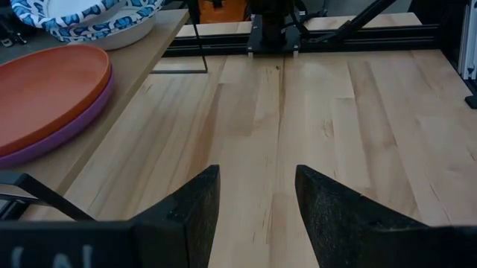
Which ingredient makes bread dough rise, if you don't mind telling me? Yeast.
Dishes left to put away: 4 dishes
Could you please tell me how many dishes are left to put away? 4 dishes.
Align with the purple plate at column 64, row 134: left or right? Answer in a sentence. For the purple plate at column 64, row 134, it's left.
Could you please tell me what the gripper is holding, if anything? Nothing.
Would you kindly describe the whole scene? Two dark gripper fingers reach over a light wooden surface made of joined strips. On the left, a raised wooden shelf holds stacked orange and purple dishes, with a blue-and-white patterned dish further back. Black equipment and a dark rail run along the far edge.
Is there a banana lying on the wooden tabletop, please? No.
